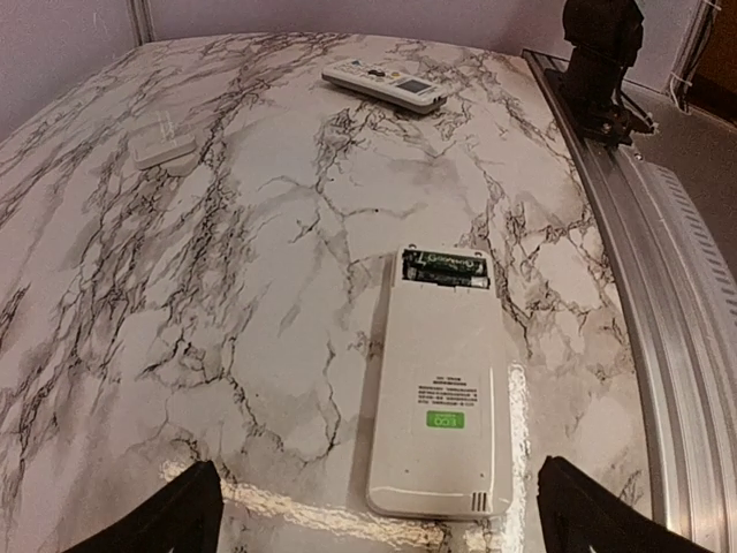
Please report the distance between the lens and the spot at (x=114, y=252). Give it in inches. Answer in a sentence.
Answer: From the lens, the spot at (x=114, y=252) is about 8.5 inches away.
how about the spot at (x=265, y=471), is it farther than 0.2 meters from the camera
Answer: no
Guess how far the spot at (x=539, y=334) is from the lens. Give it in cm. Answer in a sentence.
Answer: The distance between the lens and the spot at (x=539, y=334) is 19.0 centimeters.
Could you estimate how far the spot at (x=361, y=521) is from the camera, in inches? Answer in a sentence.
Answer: Along the camera's viewing axis, the spot at (x=361, y=521) is 5.2 inches out.
